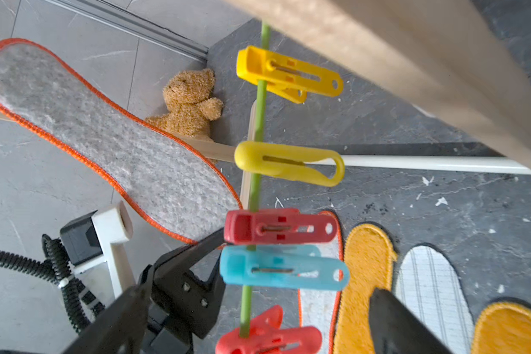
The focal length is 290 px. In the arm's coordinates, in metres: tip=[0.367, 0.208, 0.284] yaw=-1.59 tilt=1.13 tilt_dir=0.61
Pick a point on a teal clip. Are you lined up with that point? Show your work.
Teal clip: pixel (272, 266)
Spot straight below the gripper: (498, 273)
Gap right in the picture ≈ -0.022 m
Gap up in the picture ≈ 0.009 m
Picture right, in the arm's axes = (cos(yaw), sin(yaw)) = (cos(-1.59), sin(-1.59)) = (-0.019, -1.000)
Picture up, in the arm's axes = (-sin(yaw), cos(yaw)) = (1.000, -0.019)
Move = gap right × picture right + gap up × picture up = -0.022 × (-0.019, -1.000) + 0.009 × (1.000, -0.019) = (0.009, 0.022) m
New position = tip + move = (0.367, 0.208) + (0.009, 0.022) = (0.376, 0.230) m
Length of the move = √(0.009² + 0.022²) = 0.024 m
Lined up (within 0.02 m)? 0.024 ≥ 0.02, so no
